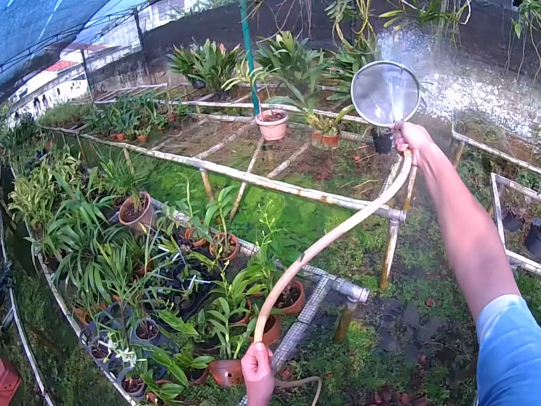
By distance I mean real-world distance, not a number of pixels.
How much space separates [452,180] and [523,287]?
2025 millimetres

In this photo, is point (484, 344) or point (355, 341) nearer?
point (484, 344)

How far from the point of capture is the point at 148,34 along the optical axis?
394.5 cm

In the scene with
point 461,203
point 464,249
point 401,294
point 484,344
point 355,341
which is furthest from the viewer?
point 401,294

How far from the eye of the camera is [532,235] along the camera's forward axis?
94.2 cm

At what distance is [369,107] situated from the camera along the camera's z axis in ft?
2.21

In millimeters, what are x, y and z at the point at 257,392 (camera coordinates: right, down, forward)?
(-38, 352, 417)

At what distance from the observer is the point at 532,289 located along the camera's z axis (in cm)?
128.7

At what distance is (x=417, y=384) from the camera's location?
1085 mm

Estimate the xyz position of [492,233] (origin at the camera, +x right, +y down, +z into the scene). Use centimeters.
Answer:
(31.8, 3.9, 29.2)

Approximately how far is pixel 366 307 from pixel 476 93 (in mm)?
3061

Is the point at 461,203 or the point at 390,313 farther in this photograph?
the point at 390,313

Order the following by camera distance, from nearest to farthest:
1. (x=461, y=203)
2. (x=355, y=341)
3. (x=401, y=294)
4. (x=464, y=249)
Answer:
(x=464, y=249) → (x=461, y=203) → (x=355, y=341) → (x=401, y=294)

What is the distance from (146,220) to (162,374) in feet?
3.00

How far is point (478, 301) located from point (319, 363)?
4.333 feet

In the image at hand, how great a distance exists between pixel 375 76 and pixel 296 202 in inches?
74.13

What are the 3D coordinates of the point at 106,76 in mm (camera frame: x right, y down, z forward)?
(-3868, -2888, 4850)

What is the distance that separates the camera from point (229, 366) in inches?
30.25

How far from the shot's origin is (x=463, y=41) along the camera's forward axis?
214.6 cm

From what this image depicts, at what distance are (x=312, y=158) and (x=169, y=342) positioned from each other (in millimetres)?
2380

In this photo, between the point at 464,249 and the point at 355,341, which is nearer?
the point at 464,249

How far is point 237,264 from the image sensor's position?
128.2cm

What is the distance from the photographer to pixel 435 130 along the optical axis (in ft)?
10.04
